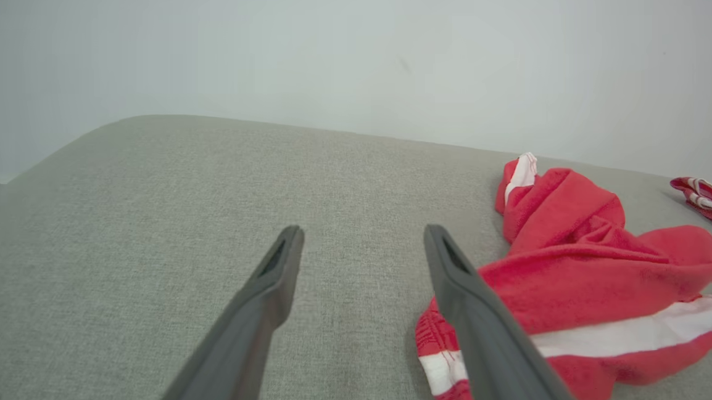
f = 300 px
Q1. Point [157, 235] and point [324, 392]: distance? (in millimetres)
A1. The distance is about 163 mm.

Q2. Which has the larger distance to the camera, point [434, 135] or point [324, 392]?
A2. Point [434, 135] is farther.

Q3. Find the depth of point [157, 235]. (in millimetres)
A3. I'd say 222 mm.

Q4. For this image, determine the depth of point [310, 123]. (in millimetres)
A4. Its depth is about 605 mm.

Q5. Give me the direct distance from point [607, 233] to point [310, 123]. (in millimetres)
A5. Roughly 512 mm.

